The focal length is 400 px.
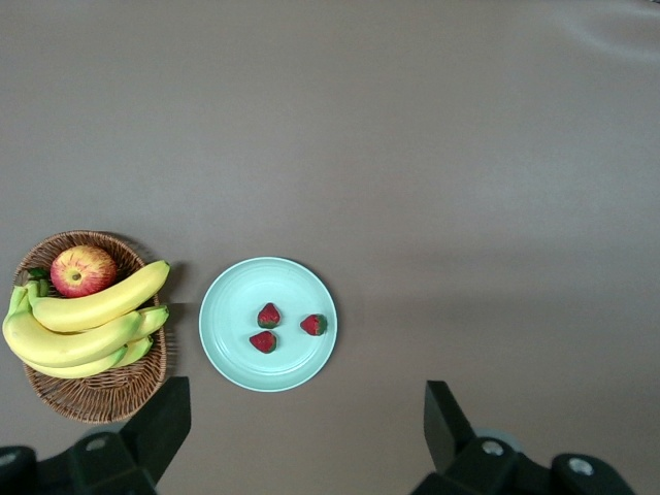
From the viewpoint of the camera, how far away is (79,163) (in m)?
0.573

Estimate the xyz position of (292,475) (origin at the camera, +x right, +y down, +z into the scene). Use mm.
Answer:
(-64, 349, 619)

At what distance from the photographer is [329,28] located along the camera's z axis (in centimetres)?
56.5

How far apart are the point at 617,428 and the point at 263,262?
0.609m

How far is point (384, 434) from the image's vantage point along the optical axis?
0.616 metres

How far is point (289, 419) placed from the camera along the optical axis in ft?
2.004

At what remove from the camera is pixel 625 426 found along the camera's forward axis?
0.624 m

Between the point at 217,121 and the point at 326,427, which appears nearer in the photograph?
the point at 217,121

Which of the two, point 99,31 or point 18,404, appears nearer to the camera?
point 99,31

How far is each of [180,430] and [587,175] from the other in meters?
0.649

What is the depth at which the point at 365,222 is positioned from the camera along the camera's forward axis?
58.9 cm

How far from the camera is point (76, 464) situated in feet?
0.315

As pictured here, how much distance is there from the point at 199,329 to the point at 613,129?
26.51 inches

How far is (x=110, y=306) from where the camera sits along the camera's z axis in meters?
0.505

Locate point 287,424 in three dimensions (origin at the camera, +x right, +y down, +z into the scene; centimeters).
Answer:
(-7.1, 26.5, 61.2)

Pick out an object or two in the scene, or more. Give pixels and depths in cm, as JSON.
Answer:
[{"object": "plate", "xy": [231, 299], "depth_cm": 58.8}]

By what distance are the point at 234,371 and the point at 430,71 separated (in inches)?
20.56
